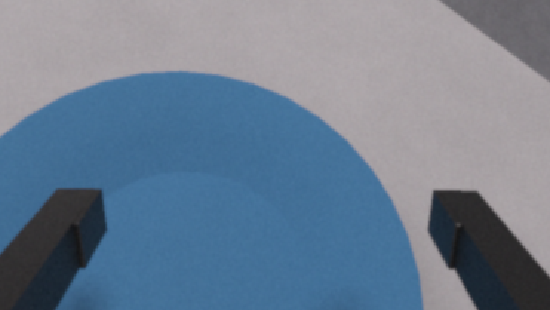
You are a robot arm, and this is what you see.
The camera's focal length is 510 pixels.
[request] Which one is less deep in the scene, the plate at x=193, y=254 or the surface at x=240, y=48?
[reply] The plate at x=193, y=254
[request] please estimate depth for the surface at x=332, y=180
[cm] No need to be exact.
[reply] 24 cm
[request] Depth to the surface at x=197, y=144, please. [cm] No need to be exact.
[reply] 24 cm
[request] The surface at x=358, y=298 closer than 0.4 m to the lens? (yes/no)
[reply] Yes
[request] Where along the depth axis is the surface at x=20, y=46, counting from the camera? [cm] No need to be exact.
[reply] 25 cm
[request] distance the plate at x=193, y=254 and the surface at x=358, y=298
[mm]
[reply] 76 mm
